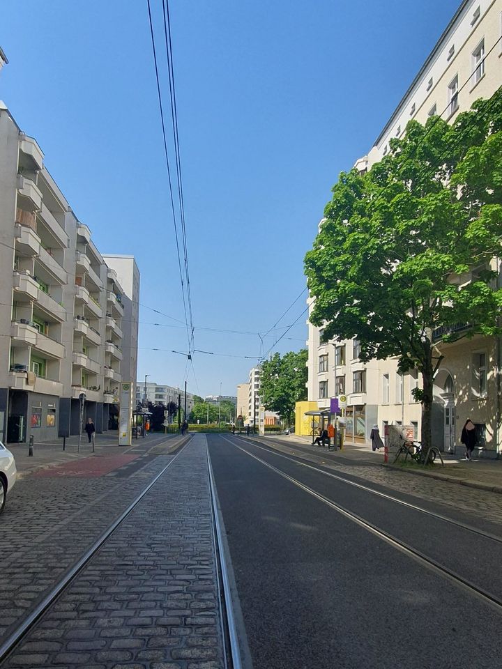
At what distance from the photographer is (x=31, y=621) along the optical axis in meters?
4.69

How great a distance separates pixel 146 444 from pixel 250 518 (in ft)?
101

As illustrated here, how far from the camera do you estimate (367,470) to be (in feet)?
71.7

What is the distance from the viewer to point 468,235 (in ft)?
62.8

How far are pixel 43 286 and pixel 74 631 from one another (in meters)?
39.9

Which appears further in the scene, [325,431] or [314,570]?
[325,431]

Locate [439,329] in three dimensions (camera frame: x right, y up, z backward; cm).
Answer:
(875, 24, -2798)

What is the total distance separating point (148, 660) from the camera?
3963 millimetres

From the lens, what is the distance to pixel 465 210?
20156mm

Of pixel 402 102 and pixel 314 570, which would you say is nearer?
pixel 314 570

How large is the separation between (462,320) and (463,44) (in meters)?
16.3

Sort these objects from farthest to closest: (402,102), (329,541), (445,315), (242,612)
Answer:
(402,102), (445,315), (329,541), (242,612)

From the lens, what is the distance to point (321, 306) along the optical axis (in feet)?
75.2

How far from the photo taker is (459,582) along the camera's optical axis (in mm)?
5949

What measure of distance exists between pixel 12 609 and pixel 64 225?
43166 mm

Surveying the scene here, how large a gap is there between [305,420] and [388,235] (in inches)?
1956

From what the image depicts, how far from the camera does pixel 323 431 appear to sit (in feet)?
138

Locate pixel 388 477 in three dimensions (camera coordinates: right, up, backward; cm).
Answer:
(429, -446, -1878)

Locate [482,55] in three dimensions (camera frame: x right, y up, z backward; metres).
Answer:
(10.37, 12.53, -27.06)

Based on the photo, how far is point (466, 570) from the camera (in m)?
6.48

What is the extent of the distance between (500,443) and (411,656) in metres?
21.9

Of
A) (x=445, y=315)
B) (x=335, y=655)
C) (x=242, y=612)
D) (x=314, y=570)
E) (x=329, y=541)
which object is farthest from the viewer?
(x=445, y=315)

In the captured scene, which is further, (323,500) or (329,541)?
(323,500)
